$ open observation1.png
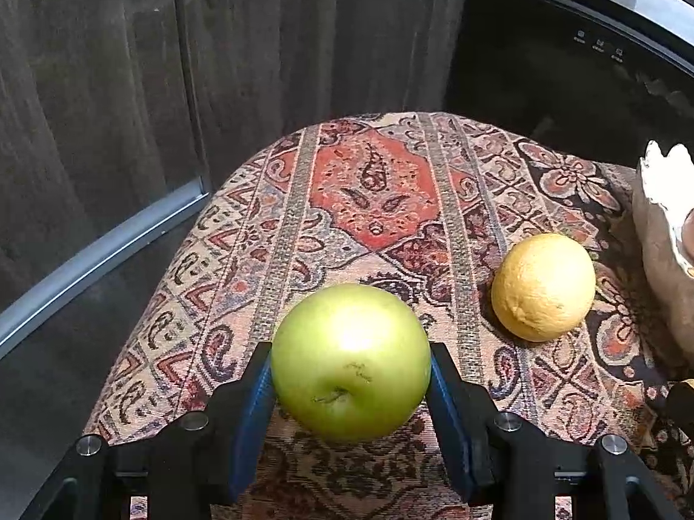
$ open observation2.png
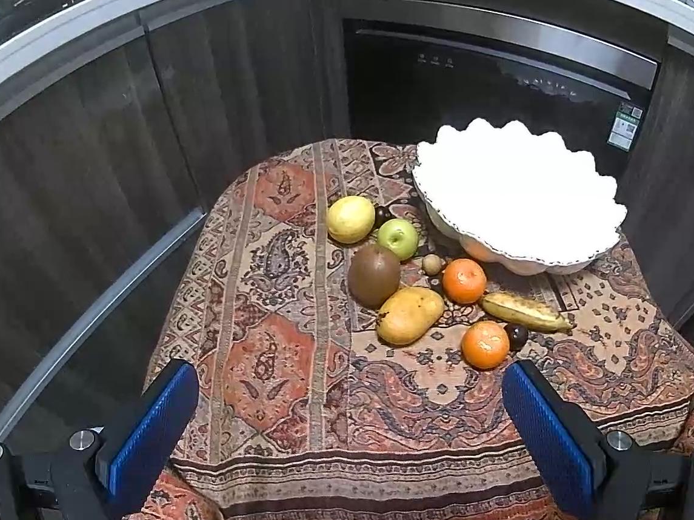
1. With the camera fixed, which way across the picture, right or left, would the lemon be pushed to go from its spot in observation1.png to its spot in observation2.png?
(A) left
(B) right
(A) left
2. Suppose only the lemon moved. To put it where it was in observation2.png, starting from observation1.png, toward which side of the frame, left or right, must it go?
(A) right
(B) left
(B) left
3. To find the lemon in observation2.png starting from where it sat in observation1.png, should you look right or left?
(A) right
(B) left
(B) left
